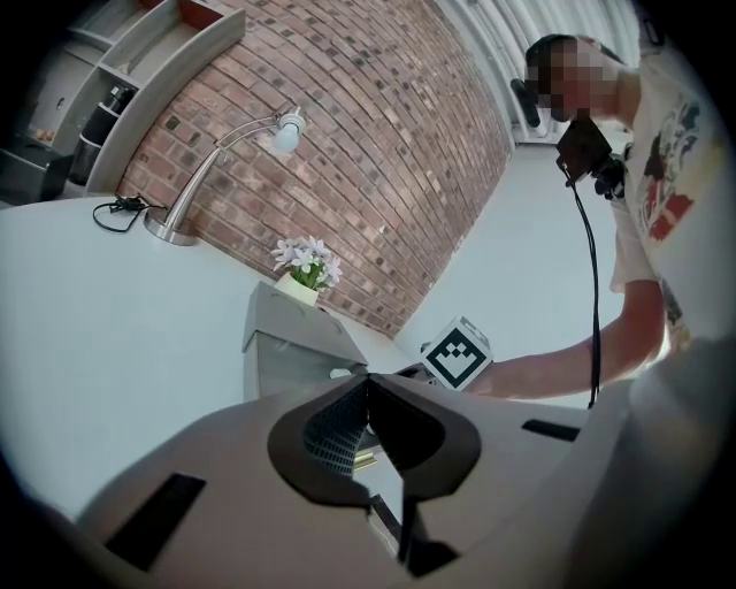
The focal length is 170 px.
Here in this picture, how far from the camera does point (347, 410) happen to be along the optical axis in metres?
0.08

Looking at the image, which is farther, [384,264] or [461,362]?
[384,264]

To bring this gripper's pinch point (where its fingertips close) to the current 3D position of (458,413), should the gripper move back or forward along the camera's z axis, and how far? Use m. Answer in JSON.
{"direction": "back", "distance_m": 0.052}

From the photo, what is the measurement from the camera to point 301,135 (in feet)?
1.35

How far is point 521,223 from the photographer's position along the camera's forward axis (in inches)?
31.90

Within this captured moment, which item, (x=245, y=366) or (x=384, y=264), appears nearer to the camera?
(x=245, y=366)

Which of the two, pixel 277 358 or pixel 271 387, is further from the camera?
pixel 277 358

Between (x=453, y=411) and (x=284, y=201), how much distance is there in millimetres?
610

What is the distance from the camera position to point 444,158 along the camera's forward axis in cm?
69.1

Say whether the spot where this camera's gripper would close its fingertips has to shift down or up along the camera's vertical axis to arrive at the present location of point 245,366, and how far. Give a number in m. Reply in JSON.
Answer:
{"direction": "down", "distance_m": 0.043}

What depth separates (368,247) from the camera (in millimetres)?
703

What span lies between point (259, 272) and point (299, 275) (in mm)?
202

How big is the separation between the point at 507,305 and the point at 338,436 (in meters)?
0.99

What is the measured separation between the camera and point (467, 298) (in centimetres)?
88.3

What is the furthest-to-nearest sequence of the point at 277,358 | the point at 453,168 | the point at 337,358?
the point at 453,168 → the point at 337,358 → the point at 277,358

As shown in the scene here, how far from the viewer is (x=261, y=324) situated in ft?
0.74

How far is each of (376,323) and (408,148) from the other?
2.759 feet

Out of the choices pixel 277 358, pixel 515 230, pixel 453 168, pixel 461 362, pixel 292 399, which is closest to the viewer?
pixel 292 399

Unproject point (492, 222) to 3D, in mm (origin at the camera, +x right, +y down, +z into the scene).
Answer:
(816, -439, 932)

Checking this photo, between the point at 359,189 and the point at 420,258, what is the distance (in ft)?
1.56

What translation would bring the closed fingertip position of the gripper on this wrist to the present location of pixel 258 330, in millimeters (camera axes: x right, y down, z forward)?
(-155, 2, 102)

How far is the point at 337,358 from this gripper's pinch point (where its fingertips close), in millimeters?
216

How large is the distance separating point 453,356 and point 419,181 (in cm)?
76.7

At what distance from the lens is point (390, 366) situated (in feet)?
1.88

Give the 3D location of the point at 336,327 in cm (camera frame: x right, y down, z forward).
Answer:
(-7.5, 9.3, 42.9)

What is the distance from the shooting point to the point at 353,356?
0.34m

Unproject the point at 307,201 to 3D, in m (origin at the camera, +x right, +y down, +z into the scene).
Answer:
(-0.191, -0.290, 0.516)
